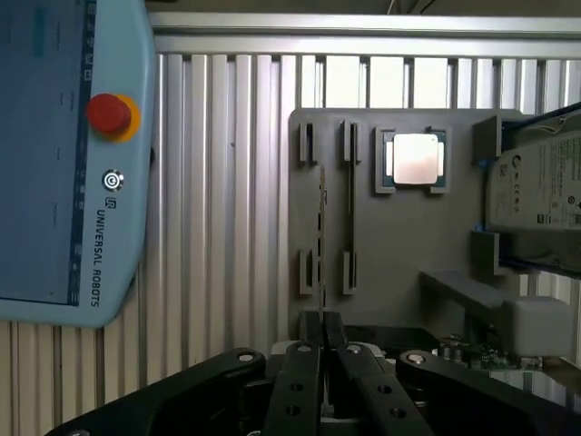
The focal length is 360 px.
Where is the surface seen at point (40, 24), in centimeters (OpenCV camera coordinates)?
(-19.8, -15.8, 28.1)

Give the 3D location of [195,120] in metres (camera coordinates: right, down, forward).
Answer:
(-0.085, -0.092, 0.322)

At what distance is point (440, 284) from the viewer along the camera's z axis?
273 mm

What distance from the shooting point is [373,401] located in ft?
0.26

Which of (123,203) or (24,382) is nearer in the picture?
(123,203)

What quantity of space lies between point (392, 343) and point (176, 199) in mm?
217

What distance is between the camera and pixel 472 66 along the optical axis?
32.3 centimetres

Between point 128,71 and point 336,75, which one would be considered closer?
point 128,71

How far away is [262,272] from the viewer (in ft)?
1.06

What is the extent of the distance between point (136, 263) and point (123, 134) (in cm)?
10.3

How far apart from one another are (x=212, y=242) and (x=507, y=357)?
248mm

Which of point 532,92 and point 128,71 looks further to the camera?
point 532,92

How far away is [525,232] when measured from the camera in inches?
10.16

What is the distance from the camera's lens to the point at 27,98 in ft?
0.94

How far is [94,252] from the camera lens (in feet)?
0.94

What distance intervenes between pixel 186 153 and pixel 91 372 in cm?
22.1

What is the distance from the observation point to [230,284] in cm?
32.7

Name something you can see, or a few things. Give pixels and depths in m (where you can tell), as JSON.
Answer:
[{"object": "teach pendant", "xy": [64, 154], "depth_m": 0.286}, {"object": "square processor", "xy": [417, 159], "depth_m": 0.299}, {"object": "ram", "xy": [320, 228]}, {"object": "grey fixture plate", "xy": [408, 236], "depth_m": 0.315}, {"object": "hard drive", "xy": [536, 182], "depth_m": 0.247}]
